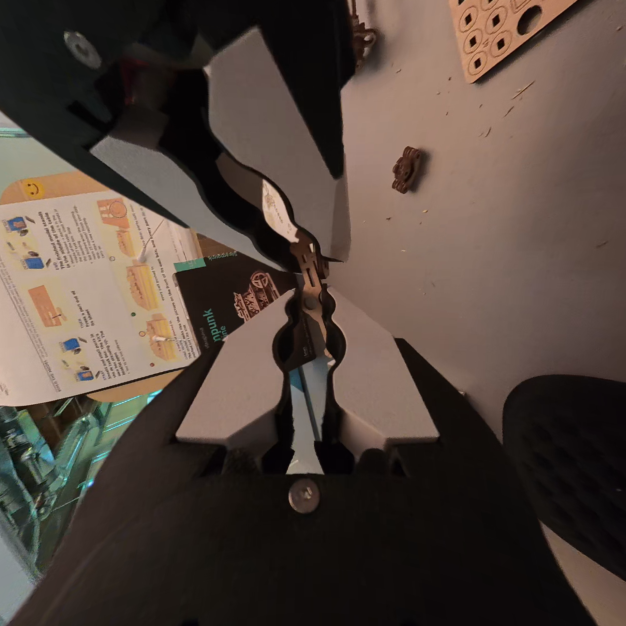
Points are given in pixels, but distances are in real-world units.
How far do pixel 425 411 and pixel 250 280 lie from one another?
347 millimetres

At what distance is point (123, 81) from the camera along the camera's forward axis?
0.07 meters

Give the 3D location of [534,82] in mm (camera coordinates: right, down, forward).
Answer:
(120, -124, 142)

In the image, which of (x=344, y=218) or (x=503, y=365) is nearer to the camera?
(x=344, y=218)

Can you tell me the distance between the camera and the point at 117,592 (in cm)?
4.0

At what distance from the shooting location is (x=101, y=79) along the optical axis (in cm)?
6.6

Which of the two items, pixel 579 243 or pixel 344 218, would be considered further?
pixel 579 243

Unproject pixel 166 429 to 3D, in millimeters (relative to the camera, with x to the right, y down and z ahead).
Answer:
(-37, 29, 66)

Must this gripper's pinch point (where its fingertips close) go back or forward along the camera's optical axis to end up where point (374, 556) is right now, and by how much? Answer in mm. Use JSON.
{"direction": "back", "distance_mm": 110}

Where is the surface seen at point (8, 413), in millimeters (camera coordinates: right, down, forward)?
(-3568, 1183, 3079)

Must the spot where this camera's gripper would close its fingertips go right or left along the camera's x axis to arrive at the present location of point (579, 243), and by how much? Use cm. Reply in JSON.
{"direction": "right", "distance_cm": 14.8}

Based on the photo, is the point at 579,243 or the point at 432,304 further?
the point at 432,304

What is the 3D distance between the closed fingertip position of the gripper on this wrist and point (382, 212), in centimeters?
14.3

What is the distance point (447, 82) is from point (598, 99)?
0.279 feet

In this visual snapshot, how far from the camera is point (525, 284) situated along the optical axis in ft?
0.57

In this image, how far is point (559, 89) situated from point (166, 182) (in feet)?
0.64

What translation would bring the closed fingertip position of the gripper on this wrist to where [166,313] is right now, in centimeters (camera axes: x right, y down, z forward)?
(-23.1, 1.5, 26.4)

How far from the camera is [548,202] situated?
0.15 metres

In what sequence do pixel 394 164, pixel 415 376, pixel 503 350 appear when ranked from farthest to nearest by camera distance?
1. pixel 394 164
2. pixel 503 350
3. pixel 415 376

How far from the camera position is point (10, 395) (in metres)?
0.41

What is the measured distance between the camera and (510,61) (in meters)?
0.15

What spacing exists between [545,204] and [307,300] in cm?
14.9

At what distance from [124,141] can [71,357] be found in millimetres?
463

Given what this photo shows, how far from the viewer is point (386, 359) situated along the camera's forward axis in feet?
0.28

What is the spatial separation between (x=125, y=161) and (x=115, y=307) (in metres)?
0.40

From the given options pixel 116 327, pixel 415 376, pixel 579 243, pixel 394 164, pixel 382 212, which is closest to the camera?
pixel 415 376

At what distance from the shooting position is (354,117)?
24.4 centimetres
